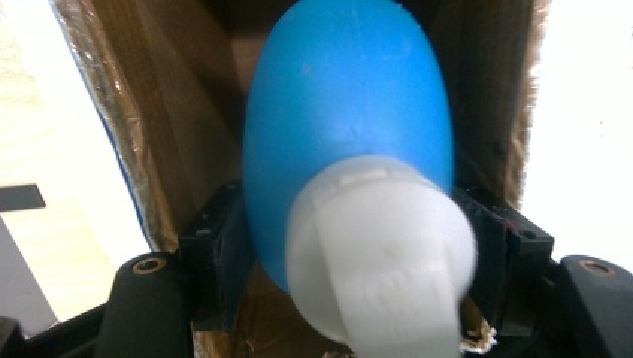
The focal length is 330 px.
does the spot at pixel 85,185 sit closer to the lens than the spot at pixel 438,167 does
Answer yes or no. no
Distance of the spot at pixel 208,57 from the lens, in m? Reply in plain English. Judging by eye, the spot at pixel 208,57 is 0.153 meters from the camera.
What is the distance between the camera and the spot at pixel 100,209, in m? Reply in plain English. The spot at pixel 100,209 has a depth from the camera of 0.263 meters.
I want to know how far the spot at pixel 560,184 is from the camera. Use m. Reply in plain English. The range from the camera to the spot at pixel 560,184 is 0.275 meters.
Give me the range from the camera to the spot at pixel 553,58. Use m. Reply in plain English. The distance between the lens and the spot at pixel 553,58 is 0.234 meters.
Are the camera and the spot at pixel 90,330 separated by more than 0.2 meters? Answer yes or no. no
